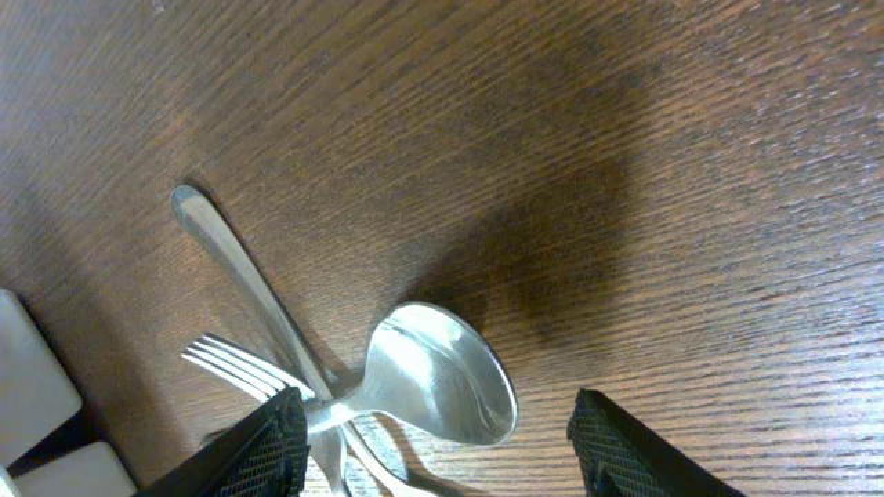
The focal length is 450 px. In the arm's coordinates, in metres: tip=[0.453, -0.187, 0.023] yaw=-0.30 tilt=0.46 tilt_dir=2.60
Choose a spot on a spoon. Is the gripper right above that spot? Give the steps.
Spoon: pixel (437, 384)
Going straight down, the gripper lands at: (481, 351)
Offset right in the image ≈ -0.013 m
Offset up in the image ≈ -0.015 m
Image right, in the arm's axes = (cos(yaw), sin(yaw)) = (cos(-0.30), sin(-0.30)) = (0.955, -0.296)
Image up, in the arm's axes = (-sin(yaw), cos(yaw)) = (0.296, 0.955)
Move = offset right × image right + offset up × image up = -0.013 × (0.955, -0.296) + (-0.015) × (0.296, 0.955) = (-0.017, -0.010) m
New position = tip + move = (0.453, -0.187) + (-0.017, -0.010) = (0.436, -0.197) m
Distance to move = √((-0.017)² + (-0.010)²) = 0.01972 m
Lined up (within 0.02 m)? 0.01972 < 0.02, so yes
